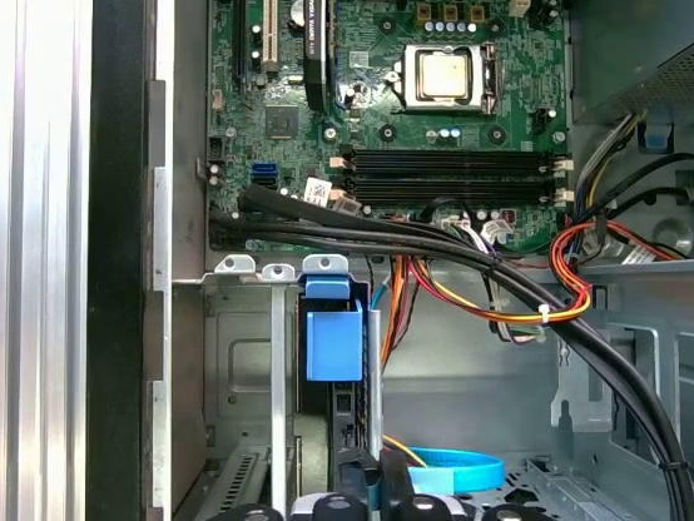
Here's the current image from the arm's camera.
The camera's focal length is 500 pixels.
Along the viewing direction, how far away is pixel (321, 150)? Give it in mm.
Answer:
333 mm
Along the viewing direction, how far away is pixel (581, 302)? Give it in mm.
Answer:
261 mm
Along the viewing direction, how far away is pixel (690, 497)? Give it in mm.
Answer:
209 mm
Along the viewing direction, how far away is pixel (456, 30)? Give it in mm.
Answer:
342 mm
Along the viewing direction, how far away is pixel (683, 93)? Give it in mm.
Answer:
300 mm
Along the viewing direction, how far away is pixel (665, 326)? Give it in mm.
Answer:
244 mm
